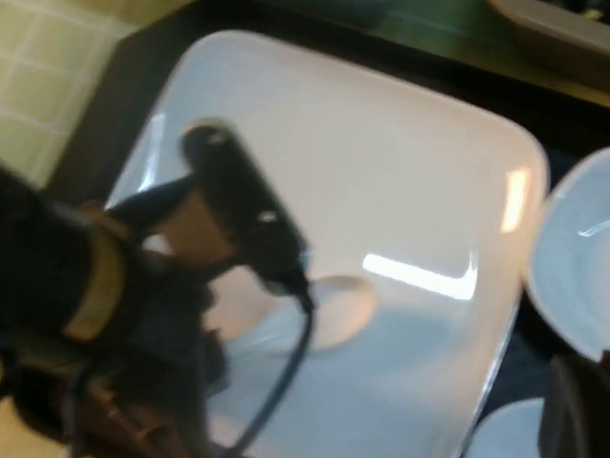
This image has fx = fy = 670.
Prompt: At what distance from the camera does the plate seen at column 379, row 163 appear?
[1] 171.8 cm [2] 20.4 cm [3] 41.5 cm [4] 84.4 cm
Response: 3

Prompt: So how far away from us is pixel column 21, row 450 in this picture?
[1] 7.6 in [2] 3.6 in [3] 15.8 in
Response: 3

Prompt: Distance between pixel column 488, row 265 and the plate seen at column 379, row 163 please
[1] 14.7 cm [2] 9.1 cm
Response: 2

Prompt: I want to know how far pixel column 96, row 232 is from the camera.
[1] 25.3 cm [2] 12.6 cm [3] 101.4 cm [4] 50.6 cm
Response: 1

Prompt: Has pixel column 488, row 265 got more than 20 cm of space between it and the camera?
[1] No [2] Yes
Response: 2

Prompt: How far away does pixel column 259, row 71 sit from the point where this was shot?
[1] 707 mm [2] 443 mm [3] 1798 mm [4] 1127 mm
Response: 2

